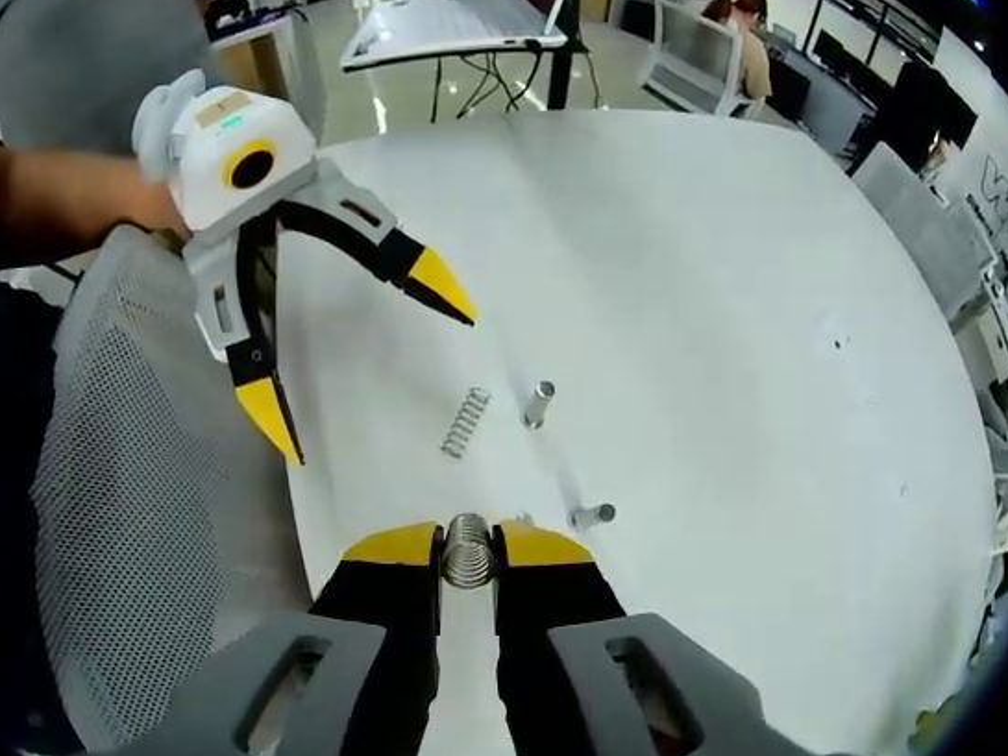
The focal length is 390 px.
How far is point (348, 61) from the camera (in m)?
0.351
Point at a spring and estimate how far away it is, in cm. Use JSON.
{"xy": [474, 403], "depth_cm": 29.0}
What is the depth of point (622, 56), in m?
2.359
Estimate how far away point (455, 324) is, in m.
0.325
